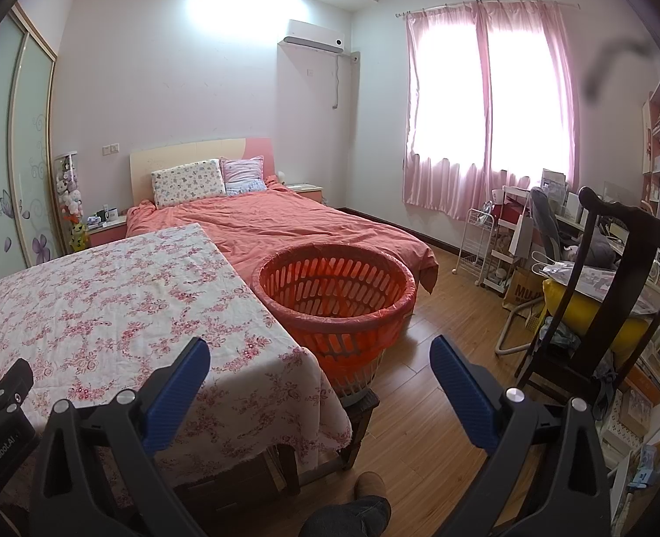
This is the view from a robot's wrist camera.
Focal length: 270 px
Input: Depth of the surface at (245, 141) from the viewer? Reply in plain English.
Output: The surface at (245, 141) lies at roughly 2.45 metres from the camera.
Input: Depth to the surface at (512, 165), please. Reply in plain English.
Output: From the viewpoint of this photo, the surface at (512, 165) is 1.75 metres away.
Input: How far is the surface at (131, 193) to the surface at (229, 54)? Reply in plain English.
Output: Going straight from the surface at (131, 193) to the surface at (229, 54) covers 1.74 metres.
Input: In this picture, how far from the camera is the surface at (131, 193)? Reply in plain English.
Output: The distance between the lens and the surface at (131, 193) is 1.98 metres.
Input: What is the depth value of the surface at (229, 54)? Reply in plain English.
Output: The surface at (229, 54) is at a depth of 1.99 metres.
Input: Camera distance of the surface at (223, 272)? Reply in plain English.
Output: The camera is separated from the surface at (223, 272) by 0.43 metres.
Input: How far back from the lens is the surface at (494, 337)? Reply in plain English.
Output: The estimated depth of the surface at (494, 337) from the camera is 1.36 metres.
